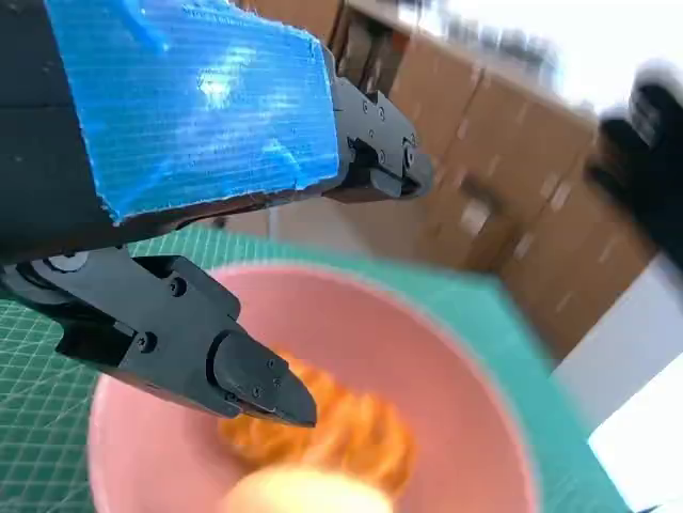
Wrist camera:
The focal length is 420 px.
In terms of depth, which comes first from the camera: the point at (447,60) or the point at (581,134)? point at (581,134)
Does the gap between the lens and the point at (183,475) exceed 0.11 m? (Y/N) Y.
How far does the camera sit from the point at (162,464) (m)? 0.19
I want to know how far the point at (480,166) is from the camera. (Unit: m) 2.05
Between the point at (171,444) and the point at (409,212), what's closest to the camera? point at (171,444)
